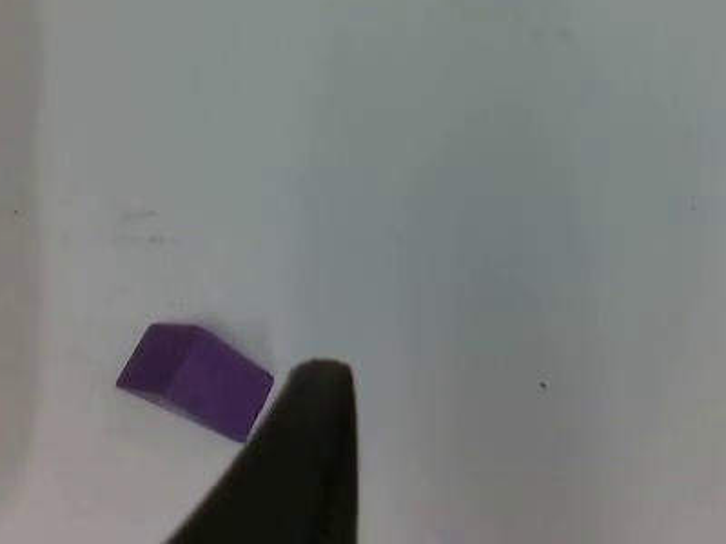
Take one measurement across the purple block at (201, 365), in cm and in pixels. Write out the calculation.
Actual span: about 3.1 cm
Opposite edges: (180, 413), (215, 337)
Span in pixels = sqrt((215 - 180)^2 + (413 - 337)^2) = 84 px
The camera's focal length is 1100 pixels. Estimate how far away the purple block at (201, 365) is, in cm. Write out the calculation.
Depth = focal length * actual span / span in pixels = 1100 * 3.1 / 84 = 40.6 cm
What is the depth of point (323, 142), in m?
0.50
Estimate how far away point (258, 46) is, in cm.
52.8
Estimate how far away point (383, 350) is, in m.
0.46
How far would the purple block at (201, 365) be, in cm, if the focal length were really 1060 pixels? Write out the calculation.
Depth = focal length * actual span / span in pixels = 1060 * 3.1 / 84 = 39.1 cm
